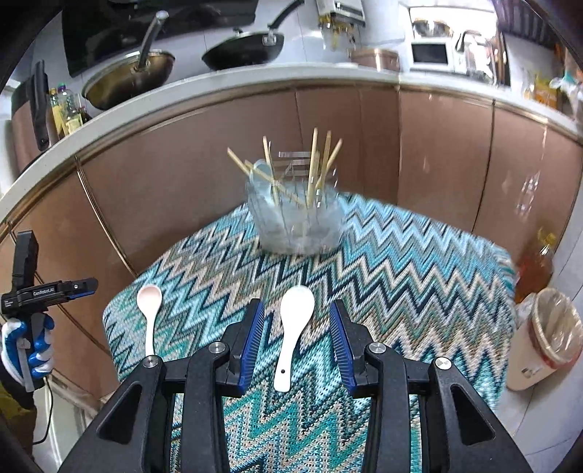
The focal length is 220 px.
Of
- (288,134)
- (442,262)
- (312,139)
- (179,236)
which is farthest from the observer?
(312,139)

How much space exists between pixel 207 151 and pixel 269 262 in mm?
303

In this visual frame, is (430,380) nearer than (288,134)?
Yes

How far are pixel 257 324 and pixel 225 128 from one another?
0.50 m

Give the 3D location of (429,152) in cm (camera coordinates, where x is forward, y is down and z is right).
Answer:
(83.0, -43.5, 60.5)

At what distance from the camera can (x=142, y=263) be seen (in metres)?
0.46

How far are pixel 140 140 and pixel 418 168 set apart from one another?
1.09 m

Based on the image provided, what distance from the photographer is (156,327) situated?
0.28 m

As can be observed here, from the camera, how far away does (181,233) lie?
19.67 inches

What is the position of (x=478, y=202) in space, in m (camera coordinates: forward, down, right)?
(0.737, -0.199, 0.801)

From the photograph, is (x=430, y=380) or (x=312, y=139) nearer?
(x=430, y=380)

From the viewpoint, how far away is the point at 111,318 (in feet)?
0.98

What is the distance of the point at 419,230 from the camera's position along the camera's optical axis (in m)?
0.38

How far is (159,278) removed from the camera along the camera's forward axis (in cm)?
37.3

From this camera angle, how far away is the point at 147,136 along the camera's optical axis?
34.7 cm

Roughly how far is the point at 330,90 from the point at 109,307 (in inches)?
32.23

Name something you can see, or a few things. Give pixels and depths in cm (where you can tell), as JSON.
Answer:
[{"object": "microwave", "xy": [430, 55]}, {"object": "counter carrying pans", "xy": [244, 51]}, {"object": "white spoon", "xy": [293, 335], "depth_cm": 24.8}, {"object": "table brown cabinets", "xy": [437, 153], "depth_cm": 79.7}, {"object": "clear holder", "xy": [295, 222]}]

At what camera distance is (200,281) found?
35.3 cm
